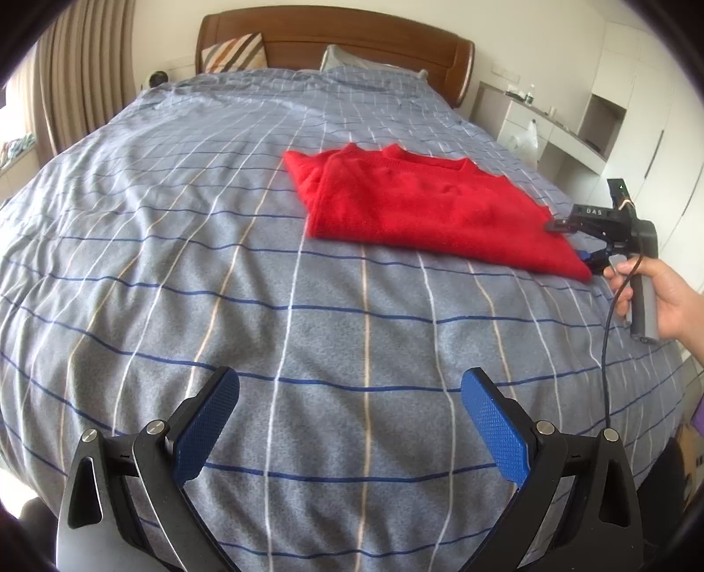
can see the bed	yes
